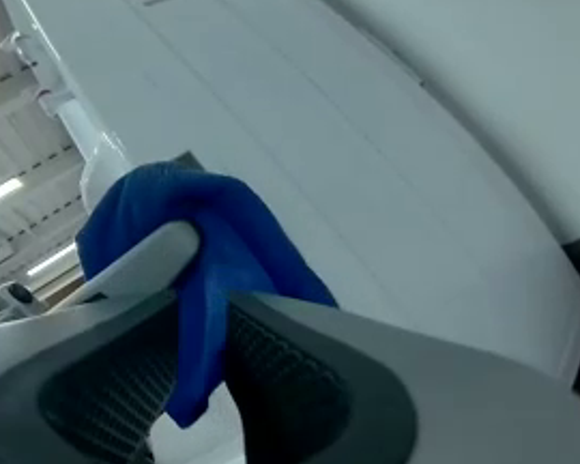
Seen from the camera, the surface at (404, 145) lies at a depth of 27 cm.
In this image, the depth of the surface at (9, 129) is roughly 238 cm.
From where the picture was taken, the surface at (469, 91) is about 30 cm away.
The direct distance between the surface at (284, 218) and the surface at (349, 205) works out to 5 cm.
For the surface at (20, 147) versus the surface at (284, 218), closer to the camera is the surface at (284, 218).
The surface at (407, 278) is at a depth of 24 cm.
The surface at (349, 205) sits 24 cm from the camera.
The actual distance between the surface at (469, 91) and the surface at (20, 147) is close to 394 cm.
